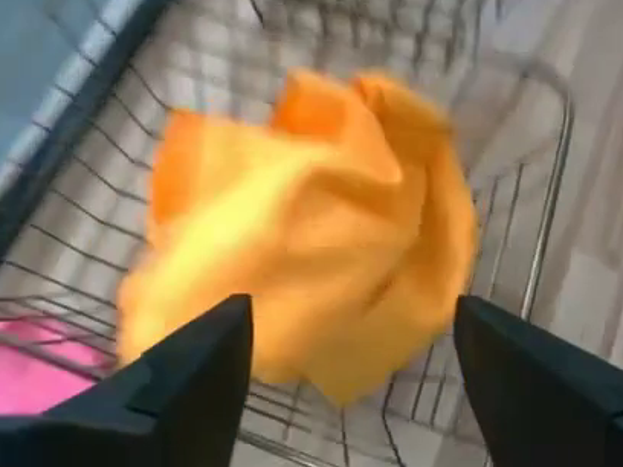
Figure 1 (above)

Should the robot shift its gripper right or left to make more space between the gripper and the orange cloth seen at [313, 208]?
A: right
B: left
A
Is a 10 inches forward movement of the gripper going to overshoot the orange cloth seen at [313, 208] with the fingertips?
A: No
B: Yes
B
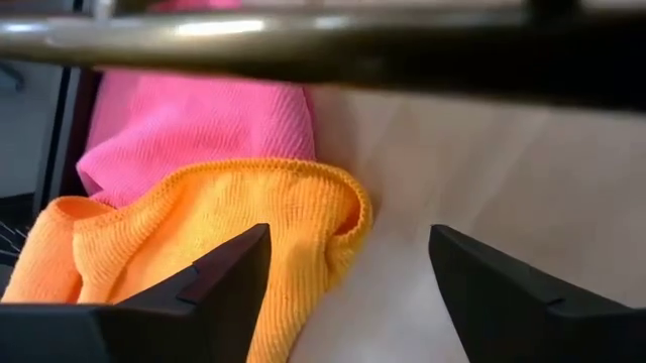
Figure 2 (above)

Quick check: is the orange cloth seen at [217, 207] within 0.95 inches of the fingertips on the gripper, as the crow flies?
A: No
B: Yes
A
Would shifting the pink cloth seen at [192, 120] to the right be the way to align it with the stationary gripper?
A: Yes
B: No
A
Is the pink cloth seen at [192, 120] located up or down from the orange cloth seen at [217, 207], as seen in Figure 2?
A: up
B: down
A
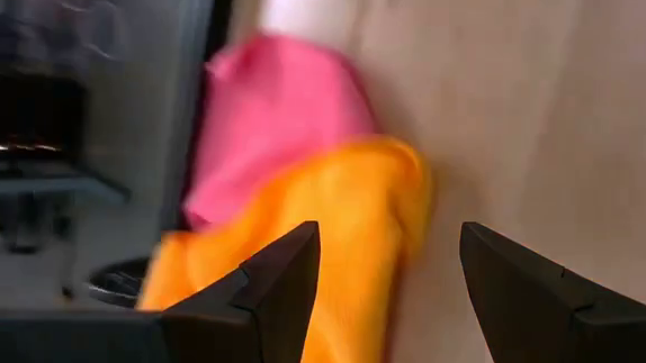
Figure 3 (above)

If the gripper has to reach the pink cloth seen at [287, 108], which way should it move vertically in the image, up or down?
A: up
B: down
A
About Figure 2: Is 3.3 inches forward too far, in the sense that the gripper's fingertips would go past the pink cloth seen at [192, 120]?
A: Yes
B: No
A
